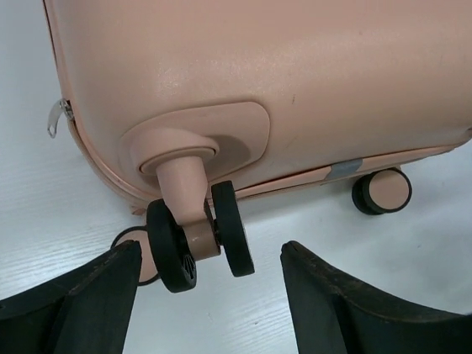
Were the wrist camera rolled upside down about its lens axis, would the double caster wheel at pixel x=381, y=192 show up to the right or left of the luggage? left
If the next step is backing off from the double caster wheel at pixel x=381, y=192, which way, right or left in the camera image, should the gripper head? left
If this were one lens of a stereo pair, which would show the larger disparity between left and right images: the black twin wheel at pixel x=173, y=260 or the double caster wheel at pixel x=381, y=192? the black twin wheel
